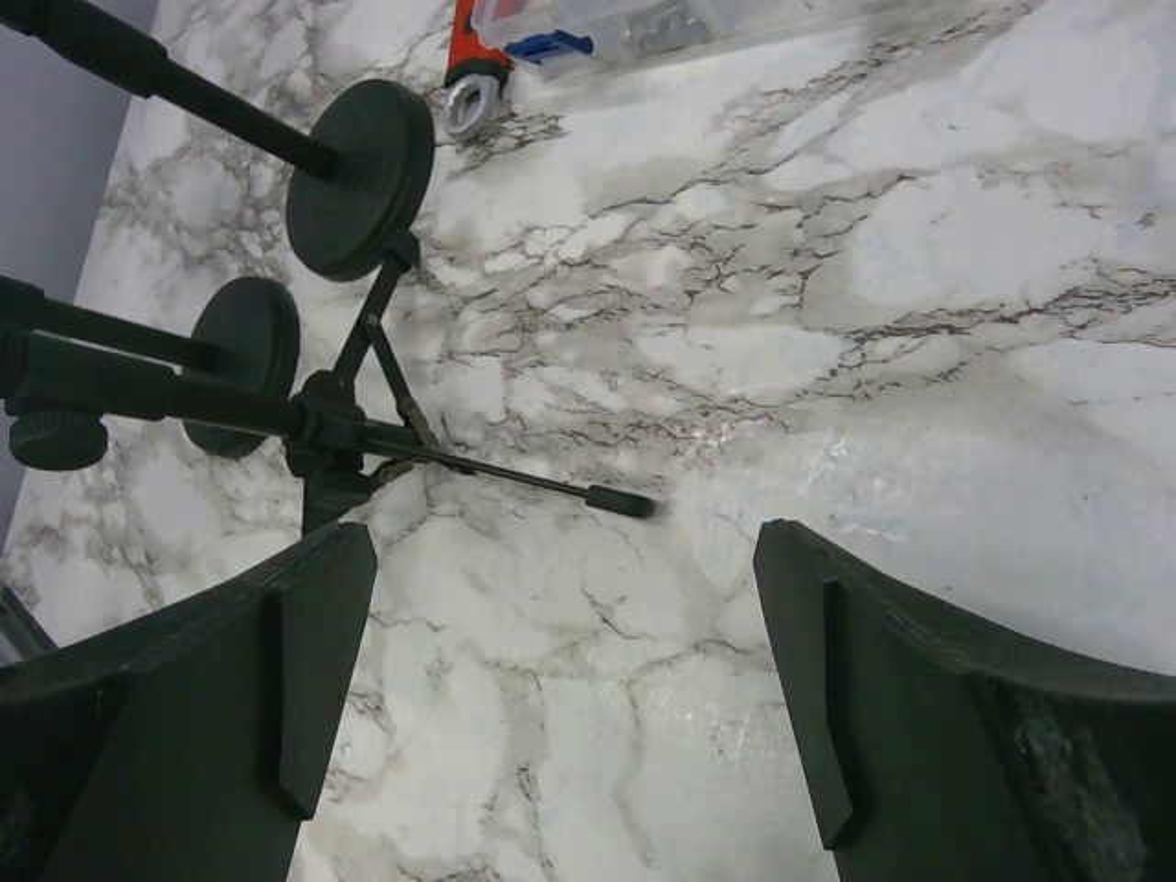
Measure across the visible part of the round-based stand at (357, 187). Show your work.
Physical span ≈ 10.5 cm
Endpoints: (319, 275), (402, 86)
Span in the image = √((402 − 319)² + (275 − 86)²) = 206 px
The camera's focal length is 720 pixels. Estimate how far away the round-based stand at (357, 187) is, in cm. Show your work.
Depth = focal length × physical span ÷ span in the image = 720 × 10.5 ÷ 206 = 36.7 cm
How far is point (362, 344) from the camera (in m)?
0.30
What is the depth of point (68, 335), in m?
0.36
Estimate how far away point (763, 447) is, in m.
0.23
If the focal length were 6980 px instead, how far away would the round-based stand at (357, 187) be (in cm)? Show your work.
Depth = focal length × physical span ÷ span in the image = 6980 × 10.5 ÷ 206 = 355.8 cm
